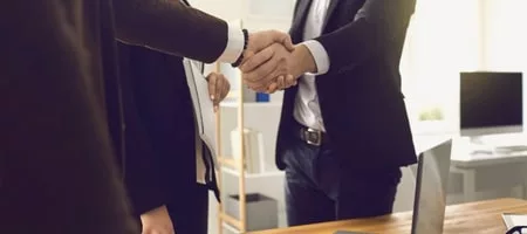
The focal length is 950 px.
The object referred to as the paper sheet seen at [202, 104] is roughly 29 cm long.
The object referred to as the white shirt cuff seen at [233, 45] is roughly 11 cm long.
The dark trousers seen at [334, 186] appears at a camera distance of 302 cm.
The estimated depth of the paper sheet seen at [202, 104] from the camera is 274 cm.
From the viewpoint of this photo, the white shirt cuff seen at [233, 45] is 273 cm away.
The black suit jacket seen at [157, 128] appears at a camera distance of 260 cm.
